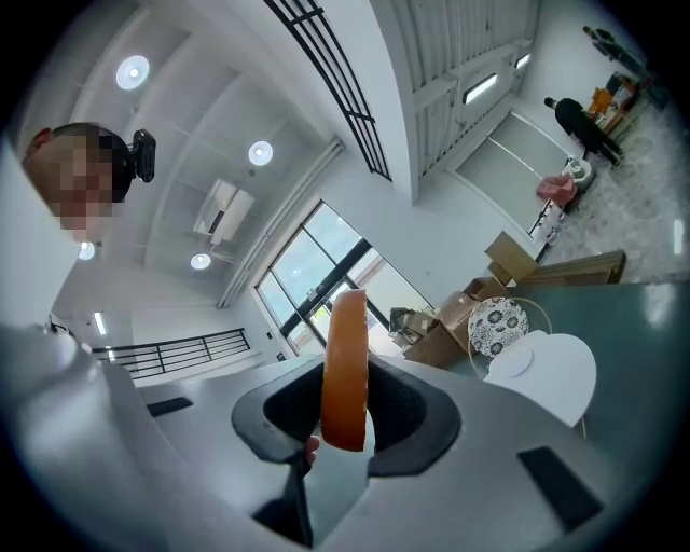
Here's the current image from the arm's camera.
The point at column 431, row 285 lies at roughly 280cm from the camera.
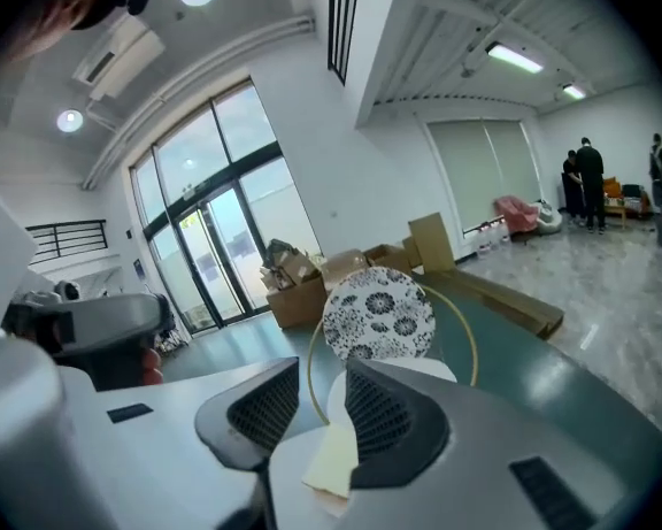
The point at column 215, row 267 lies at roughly 284cm from the camera.
